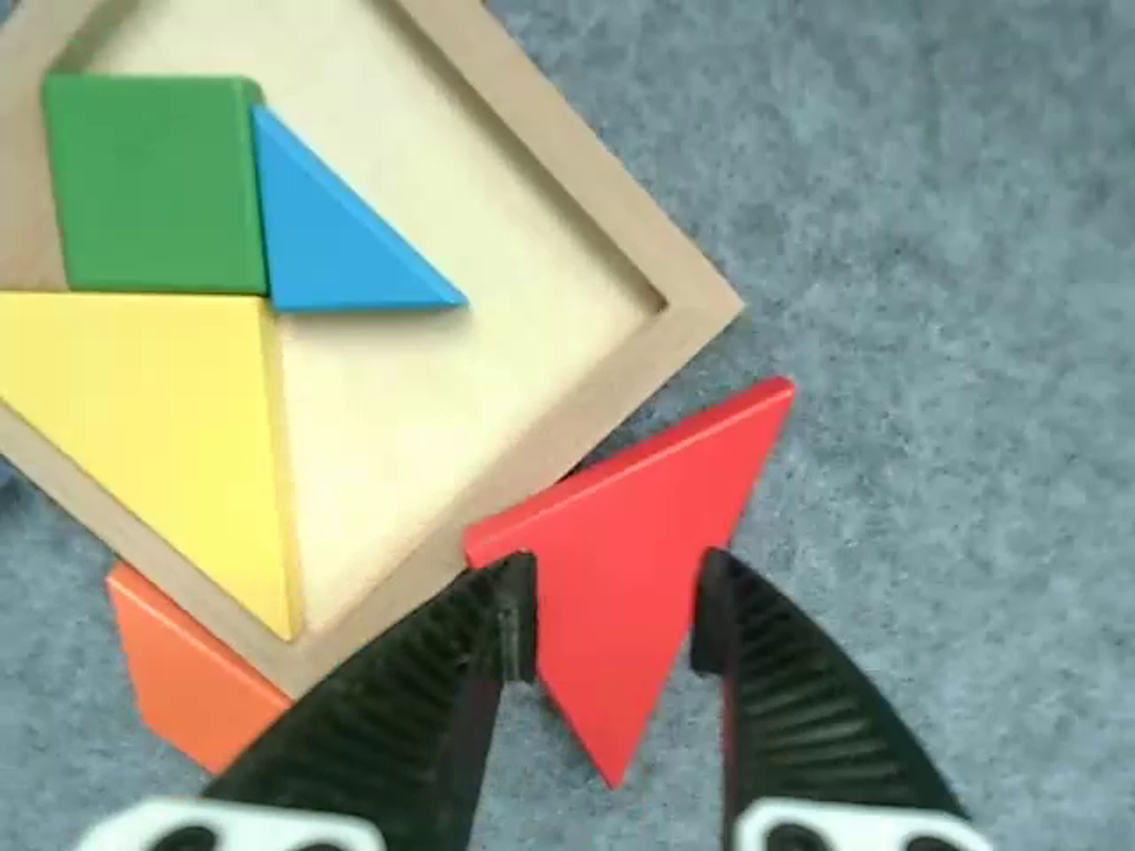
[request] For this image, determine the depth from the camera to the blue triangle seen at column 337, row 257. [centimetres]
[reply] Depth: 14.1 centimetres.
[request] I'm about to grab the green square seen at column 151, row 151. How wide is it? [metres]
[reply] Approximately 0.035 metres.
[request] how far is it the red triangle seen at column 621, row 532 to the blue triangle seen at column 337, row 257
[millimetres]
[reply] The distance is about 71 millimetres.
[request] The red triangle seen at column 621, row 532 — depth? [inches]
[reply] 5.8 inches or so.
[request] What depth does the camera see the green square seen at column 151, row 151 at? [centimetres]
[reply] That's 13.7 centimetres.
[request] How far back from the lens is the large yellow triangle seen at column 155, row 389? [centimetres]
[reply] Around 14.8 centimetres.
